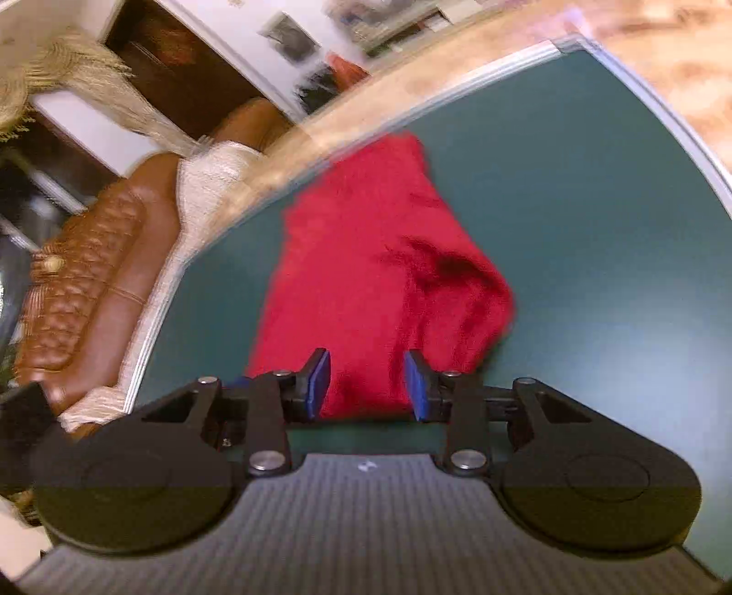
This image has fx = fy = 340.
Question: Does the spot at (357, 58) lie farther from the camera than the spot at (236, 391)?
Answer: yes

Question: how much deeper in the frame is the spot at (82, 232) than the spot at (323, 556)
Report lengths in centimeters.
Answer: Roughly 136.2 centimeters.

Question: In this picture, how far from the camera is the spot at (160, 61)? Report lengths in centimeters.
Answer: I'd say 208.5 centimeters.

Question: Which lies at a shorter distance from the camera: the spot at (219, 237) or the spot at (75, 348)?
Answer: The spot at (219, 237) is the nearer one.

